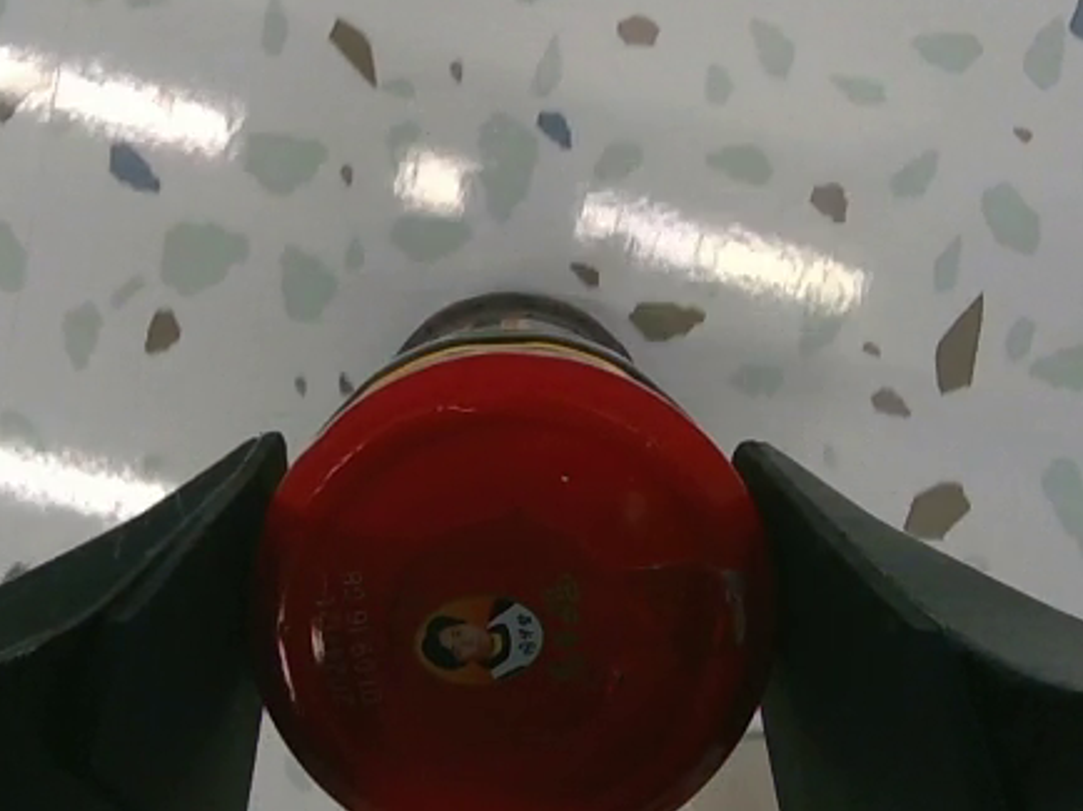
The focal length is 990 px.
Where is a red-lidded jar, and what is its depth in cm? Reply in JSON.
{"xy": [512, 570], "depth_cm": 11.3}
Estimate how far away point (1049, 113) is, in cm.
25.0
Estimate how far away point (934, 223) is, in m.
0.254
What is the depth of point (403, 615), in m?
0.114
